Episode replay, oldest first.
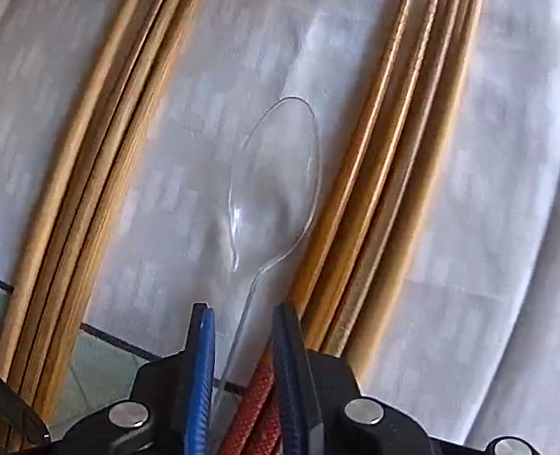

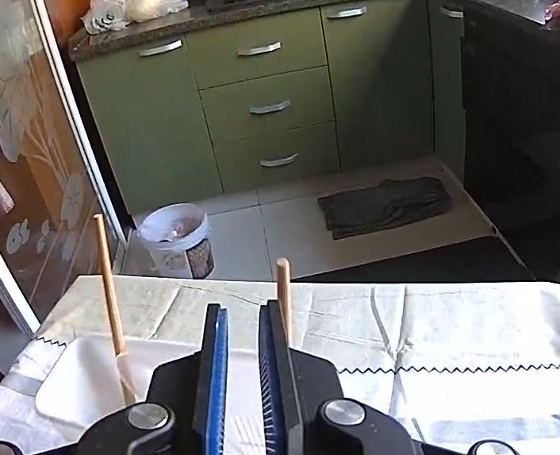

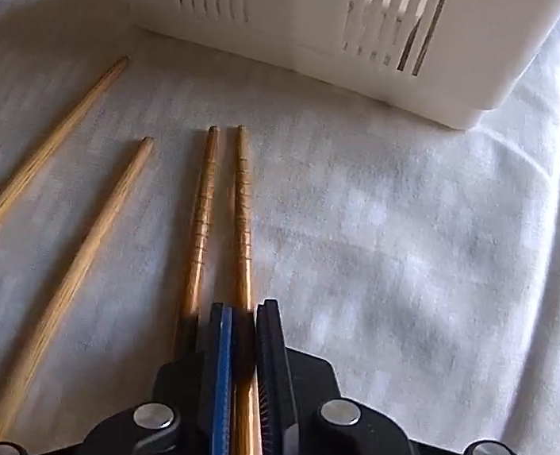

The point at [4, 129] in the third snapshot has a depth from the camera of 0.151 metres.
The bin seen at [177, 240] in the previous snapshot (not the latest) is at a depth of 1.701 metres.
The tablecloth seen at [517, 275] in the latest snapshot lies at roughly 0.138 metres from the camera.
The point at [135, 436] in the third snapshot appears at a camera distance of 0.070 metres.
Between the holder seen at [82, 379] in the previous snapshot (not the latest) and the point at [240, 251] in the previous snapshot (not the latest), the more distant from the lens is the point at [240, 251] in the previous snapshot (not the latest).
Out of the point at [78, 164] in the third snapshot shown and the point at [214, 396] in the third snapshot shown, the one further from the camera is the point at [78, 164] in the third snapshot shown.
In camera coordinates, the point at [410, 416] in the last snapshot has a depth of 0.123 metres.
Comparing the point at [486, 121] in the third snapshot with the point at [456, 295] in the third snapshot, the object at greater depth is the point at [486, 121] in the third snapshot.
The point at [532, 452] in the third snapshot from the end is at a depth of 0.070 metres.
